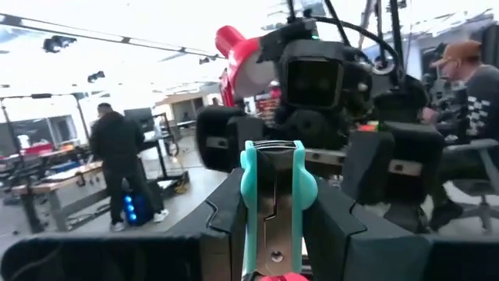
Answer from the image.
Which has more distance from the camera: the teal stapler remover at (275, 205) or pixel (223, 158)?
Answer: pixel (223, 158)
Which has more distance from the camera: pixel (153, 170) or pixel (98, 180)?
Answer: pixel (153, 170)
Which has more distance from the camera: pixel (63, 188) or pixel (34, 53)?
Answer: pixel (34, 53)
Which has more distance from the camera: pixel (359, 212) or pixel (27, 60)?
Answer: pixel (27, 60)
